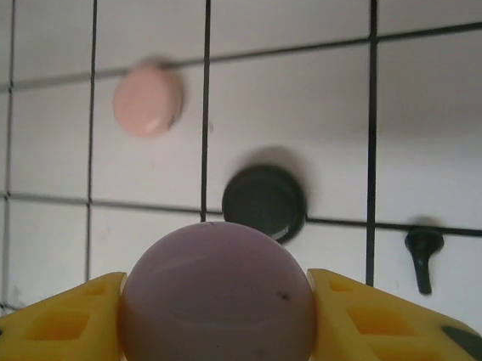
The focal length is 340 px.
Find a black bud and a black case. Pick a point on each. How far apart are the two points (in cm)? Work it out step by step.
Black bud: at (421, 245), depth ≈ 16.1 cm
Black case: at (264, 202), depth ≈ 18.4 cm
Offset in the image plane ≈ 7.5 cm
Depth offset = 18.4 - 16.1 = 2.3 cm
Total distance = √(offset in the image plane² + depth offset²) = √(7.5² + 2.3²) = 7.8 cm
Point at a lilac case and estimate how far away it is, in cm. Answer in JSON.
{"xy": [218, 297], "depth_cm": 7.2}
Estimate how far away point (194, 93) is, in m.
0.23
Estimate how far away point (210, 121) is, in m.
0.22
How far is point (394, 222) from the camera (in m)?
0.17
